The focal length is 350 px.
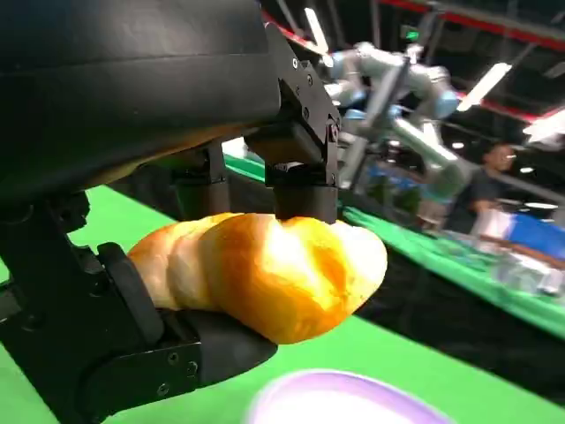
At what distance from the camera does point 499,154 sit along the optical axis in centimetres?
260.7

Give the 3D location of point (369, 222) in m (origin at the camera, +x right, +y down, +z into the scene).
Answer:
(0.213, 0.023, 0.904)

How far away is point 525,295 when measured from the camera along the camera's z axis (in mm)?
776

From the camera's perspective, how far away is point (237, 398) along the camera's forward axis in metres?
0.234

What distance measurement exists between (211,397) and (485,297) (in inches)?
29.24

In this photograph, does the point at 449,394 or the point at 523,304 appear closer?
the point at 449,394

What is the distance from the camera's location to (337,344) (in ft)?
1.228

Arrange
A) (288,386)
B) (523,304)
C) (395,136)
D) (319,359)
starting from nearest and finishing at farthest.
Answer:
(288,386)
(319,359)
(523,304)
(395,136)

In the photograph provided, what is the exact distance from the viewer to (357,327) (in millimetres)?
440

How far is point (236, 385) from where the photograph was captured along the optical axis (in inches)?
9.71

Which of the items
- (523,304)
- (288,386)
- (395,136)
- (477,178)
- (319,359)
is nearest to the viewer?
(288,386)

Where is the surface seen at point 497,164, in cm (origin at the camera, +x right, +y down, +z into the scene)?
(159.5, -37.1, 261.9)

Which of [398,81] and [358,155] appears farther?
[358,155]

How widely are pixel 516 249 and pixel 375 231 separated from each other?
1.225ft

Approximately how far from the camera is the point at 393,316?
792 millimetres

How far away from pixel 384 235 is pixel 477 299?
0.247 m

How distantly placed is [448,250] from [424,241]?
0.083m

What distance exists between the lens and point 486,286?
0.780 m

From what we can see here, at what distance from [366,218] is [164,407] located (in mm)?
791

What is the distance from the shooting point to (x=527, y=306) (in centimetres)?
76.2

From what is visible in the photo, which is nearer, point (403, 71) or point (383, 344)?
point (383, 344)

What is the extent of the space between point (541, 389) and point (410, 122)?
1.222 m

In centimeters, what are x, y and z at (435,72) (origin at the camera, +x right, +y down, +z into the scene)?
(66.6, -63.3, 155.0)
